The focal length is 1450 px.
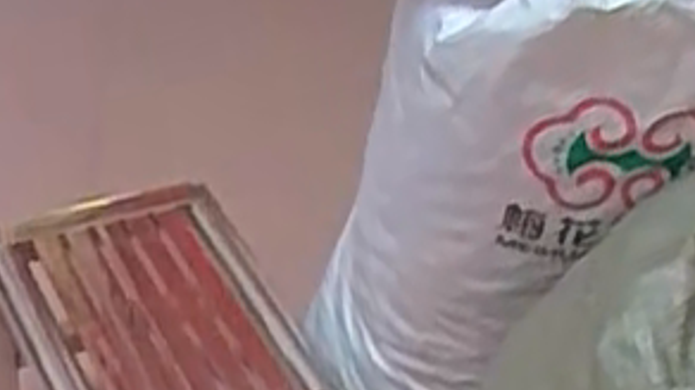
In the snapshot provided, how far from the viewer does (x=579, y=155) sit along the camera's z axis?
0.800 meters

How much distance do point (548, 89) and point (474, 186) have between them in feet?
0.303

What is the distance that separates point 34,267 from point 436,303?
0.400 meters

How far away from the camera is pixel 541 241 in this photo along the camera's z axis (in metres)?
0.849

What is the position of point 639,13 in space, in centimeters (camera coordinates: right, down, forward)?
(15.1, -9.4, 74.7)

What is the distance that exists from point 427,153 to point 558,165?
92mm

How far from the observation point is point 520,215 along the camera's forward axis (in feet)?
2.749

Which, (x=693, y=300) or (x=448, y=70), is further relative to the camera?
(x=448, y=70)

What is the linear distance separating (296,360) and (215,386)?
8.1 centimetres

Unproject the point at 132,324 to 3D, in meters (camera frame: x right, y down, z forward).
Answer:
(-0.180, 0.109, 1.226)

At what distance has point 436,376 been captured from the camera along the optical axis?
0.994 m

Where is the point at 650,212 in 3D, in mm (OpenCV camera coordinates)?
(163, 10, 776)

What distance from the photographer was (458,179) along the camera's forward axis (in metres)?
0.855

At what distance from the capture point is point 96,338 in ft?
4.051

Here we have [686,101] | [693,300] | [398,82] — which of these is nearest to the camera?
[693,300]

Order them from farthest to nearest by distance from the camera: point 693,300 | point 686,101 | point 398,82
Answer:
point 398,82
point 686,101
point 693,300

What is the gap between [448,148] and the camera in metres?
0.852

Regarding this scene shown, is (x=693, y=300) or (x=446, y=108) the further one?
(x=446, y=108)

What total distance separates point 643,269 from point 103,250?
23.90 inches

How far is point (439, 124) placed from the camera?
33.54 inches

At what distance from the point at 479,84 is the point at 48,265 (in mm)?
507

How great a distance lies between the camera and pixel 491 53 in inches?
31.68
